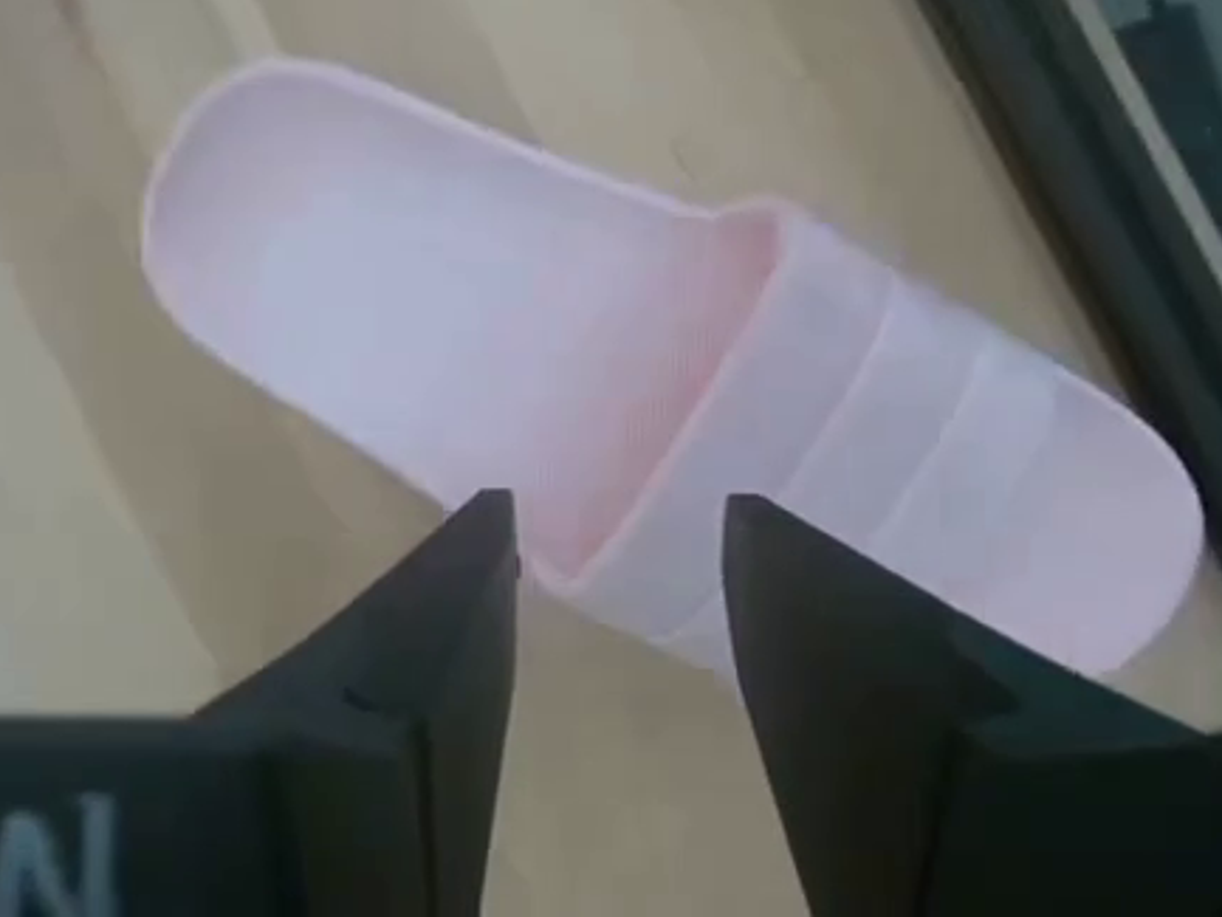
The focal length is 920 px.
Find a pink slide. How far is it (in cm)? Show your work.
Position in the image: (599, 348)
Edges: (189, 116), (1119, 663)
Apparent size = sqrt((1119 - 189)**2 + (663 - 116)**2) = 1079 px
True size ~ 23.7 cm
Depth = focal length * true size / apparent size = 920 * 23.7 / 1079 = 20.2 cm
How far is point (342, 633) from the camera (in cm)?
7.1
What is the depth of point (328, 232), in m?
0.22
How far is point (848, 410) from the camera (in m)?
0.17
